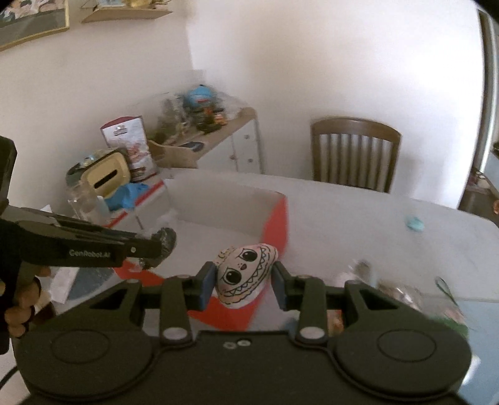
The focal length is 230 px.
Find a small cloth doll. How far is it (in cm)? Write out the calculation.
Location: (243, 273)
Edges: (244, 246), (250, 301)
Size in pixels = sqrt((250 - 244)^2 + (301 - 246)^2) = 55 px
Actual size: about 3.3 cm
Depth = focal length * actual size / size in pixels = 230 * 3.3 / 55 = 13.8 cm
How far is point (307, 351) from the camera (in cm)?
5.0
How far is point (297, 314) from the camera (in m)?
0.311
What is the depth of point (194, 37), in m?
1.009
